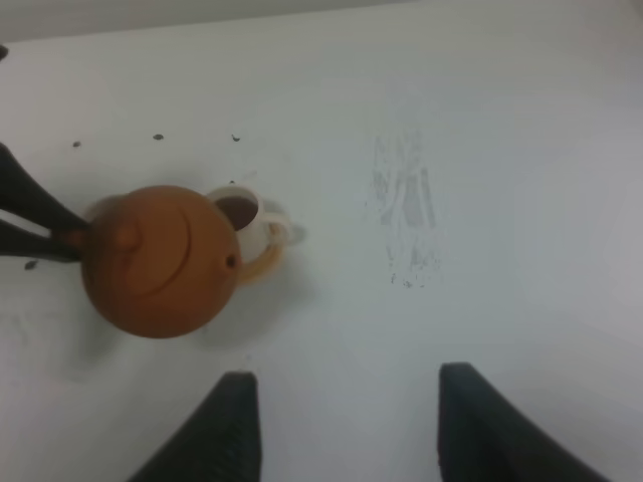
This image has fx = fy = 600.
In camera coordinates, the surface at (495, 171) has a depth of 34.8 cm.
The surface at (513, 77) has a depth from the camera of 39.6 cm.
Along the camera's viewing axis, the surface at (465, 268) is 30.5 cm out.
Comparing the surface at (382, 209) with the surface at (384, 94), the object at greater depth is the surface at (384, 94).
